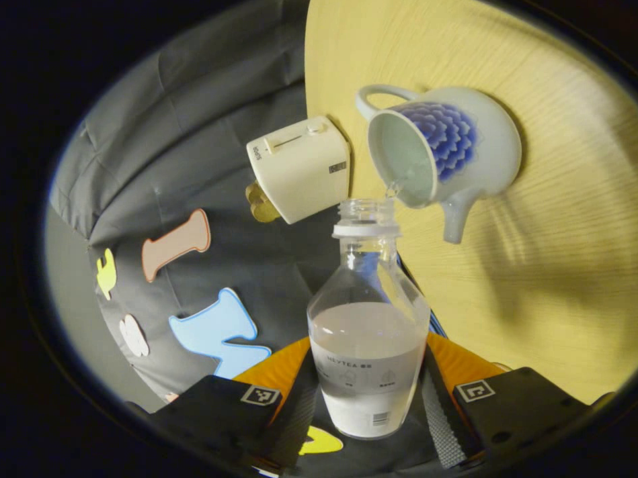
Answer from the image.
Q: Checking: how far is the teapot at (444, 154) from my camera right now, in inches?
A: 3.1 inches
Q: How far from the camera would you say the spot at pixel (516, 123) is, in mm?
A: 70 millimeters
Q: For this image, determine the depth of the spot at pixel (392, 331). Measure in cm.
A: 8.0 centimeters
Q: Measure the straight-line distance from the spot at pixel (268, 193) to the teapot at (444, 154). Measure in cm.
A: 30.2 centimeters
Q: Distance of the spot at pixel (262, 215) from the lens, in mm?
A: 448 millimeters
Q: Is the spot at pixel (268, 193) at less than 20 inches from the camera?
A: yes
